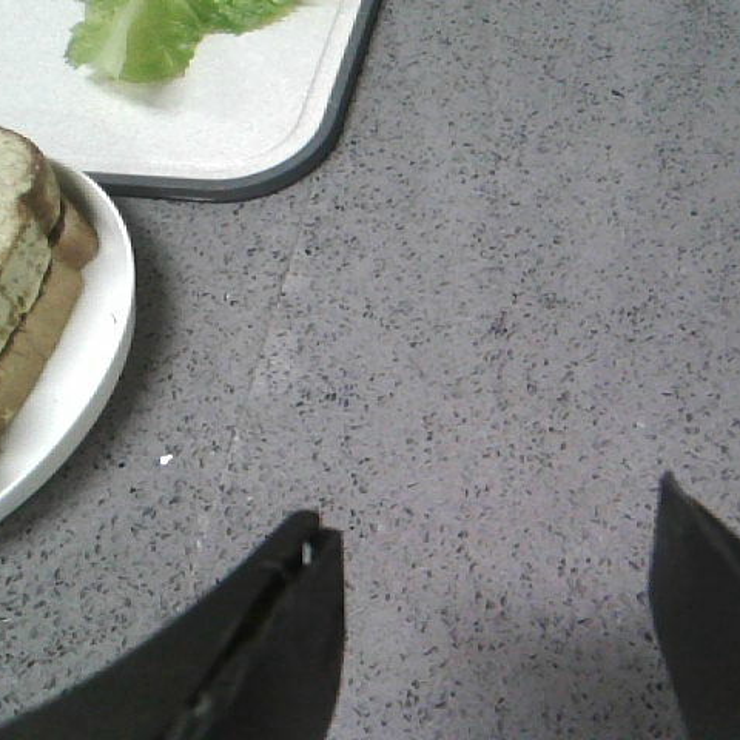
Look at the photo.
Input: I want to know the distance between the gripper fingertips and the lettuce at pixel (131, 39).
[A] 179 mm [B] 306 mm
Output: [B]
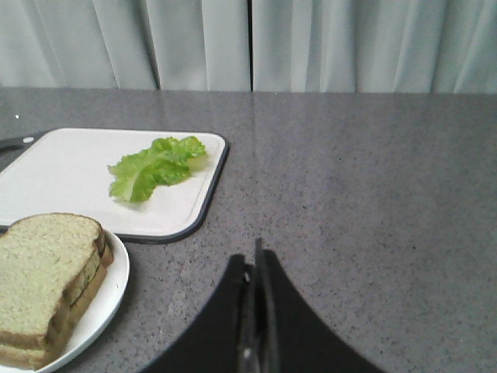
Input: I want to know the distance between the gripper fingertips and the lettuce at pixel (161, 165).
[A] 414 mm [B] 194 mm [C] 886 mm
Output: [A]
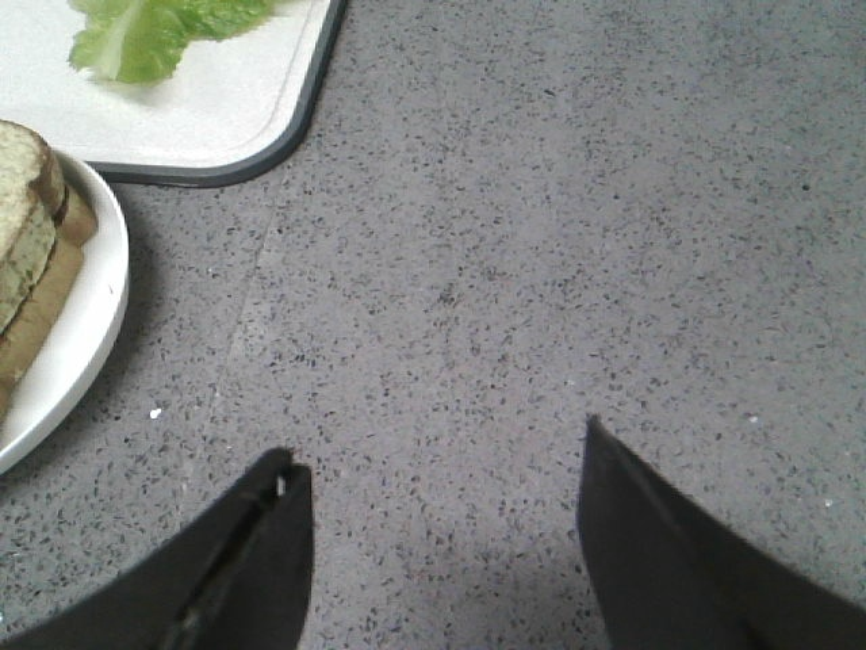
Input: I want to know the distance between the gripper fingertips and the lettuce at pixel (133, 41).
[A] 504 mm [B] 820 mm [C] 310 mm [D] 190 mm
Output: [C]
